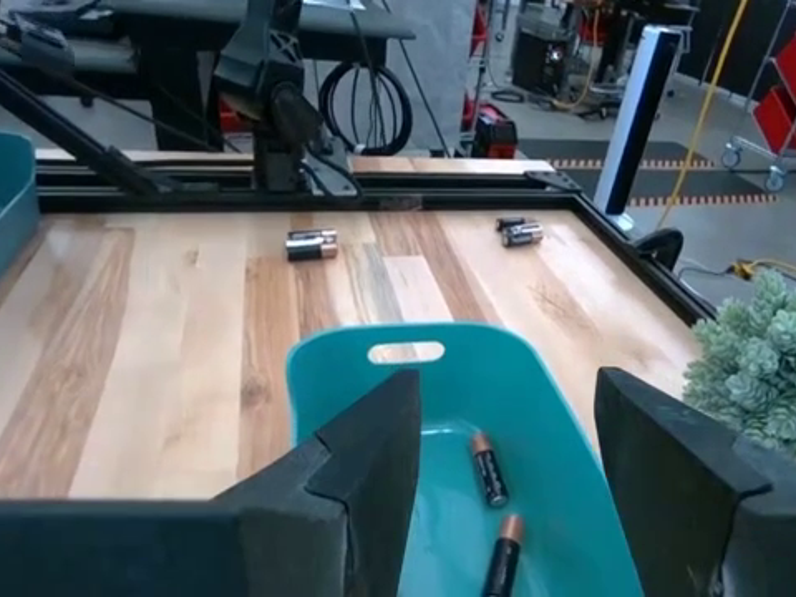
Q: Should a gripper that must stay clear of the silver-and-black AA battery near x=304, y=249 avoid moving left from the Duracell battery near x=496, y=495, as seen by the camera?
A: Yes.
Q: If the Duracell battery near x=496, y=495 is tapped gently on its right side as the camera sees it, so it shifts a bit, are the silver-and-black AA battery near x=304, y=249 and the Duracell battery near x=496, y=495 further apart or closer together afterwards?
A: Closer together.
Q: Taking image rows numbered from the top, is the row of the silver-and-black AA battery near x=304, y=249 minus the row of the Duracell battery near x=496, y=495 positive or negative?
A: Negative.
